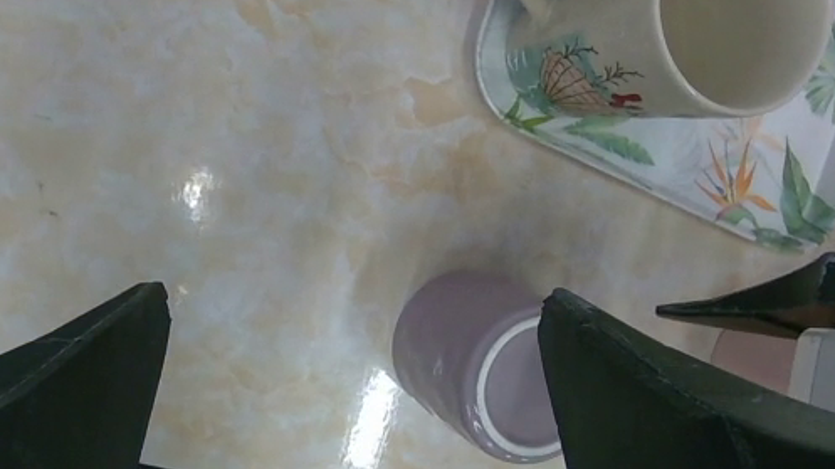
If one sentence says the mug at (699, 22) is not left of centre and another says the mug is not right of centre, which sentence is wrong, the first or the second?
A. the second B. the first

A. the second

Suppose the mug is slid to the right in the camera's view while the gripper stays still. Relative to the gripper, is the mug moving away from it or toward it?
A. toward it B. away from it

B. away from it

